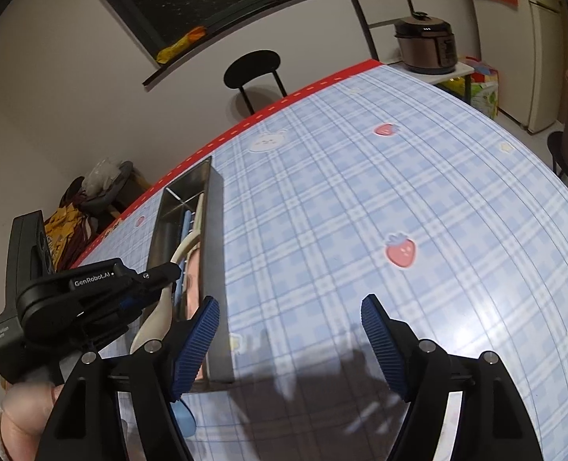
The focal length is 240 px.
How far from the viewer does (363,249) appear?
191 millimetres

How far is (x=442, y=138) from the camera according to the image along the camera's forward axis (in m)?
0.210

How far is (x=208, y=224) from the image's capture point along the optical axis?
250 mm

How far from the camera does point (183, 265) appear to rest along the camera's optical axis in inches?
10.95

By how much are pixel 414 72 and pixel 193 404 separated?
130.4 centimetres

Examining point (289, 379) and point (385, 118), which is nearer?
point (289, 379)

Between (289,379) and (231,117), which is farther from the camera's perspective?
(231,117)

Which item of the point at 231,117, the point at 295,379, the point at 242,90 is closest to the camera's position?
the point at 295,379

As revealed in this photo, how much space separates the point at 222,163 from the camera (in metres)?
0.376

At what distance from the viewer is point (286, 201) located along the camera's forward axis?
0.855 feet

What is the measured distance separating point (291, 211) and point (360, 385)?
0.176 meters

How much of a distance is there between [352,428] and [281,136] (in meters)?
0.355

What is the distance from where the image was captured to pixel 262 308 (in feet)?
0.670

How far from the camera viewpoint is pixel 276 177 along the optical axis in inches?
11.44

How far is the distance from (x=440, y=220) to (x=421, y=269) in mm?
47

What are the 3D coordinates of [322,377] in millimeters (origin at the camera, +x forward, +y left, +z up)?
(150, -28, -106)

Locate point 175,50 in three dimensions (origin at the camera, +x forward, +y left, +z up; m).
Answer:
(0.764, 0.481, 0.794)
